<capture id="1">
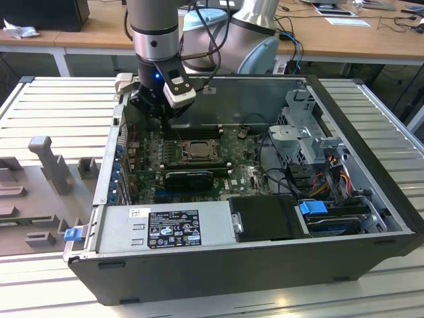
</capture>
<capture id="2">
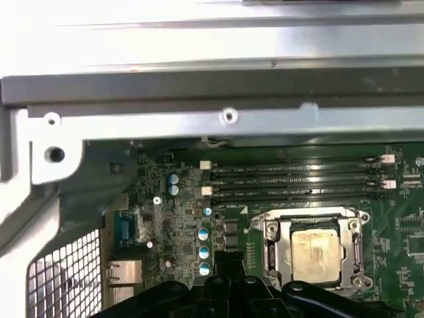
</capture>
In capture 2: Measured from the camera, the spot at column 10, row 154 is 0.075 metres away.
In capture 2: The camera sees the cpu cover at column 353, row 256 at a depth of 0.216 metres.
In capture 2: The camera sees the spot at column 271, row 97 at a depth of 0.074 metres.
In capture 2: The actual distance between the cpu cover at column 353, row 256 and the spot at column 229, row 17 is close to 0.242 metres.
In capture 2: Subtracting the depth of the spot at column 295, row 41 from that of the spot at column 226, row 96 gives -0.180 metres.
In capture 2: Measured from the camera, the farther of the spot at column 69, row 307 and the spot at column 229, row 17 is the spot at column 229, row 17.
